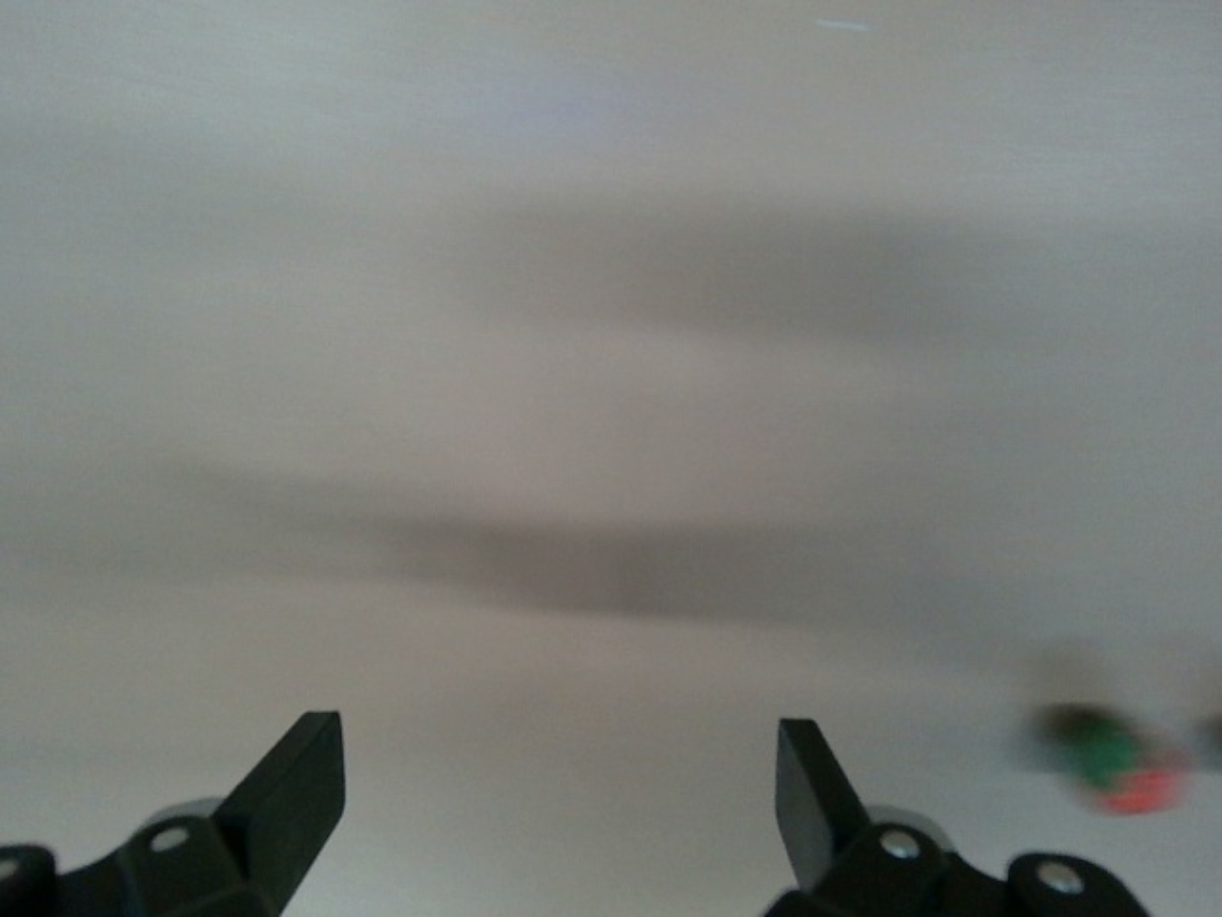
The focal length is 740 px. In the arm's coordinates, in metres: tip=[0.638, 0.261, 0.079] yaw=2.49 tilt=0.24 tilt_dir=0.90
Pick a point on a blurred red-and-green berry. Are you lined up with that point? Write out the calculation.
Blurred red-and-green berry: pixel (1117, 765)
Spot straight below the gripper: (580, 557)
Offset right in the image ≈ 0.191 m
Offset up in the image ≈ -0.082 m
Image right, in the arm's axes = (cos(yaw), sin(yaw)) = (cos(2.49), sin(2.49)) = (-0.795, 0.606)
Image up, in the arm's axes = (-sin(yaw), cos(yaw)) = (-0.606, -0.795)
Move = offset right * image right + offset up * image up = 0.191 * (-0.795, 0.606) + (-0.082) * (-0.606, -0.795) = (-0.102, 0.181) m
Goal = tip + move = (0.638, 0.261) + (-0.102, 0.181) = (0.536, 0.442) m
Distance to move = sqrt((-0.102)^2 + 0.181^2) = 0.208 m
Lined up (within 0.02 m)? 0.208 >= 0.02, so no
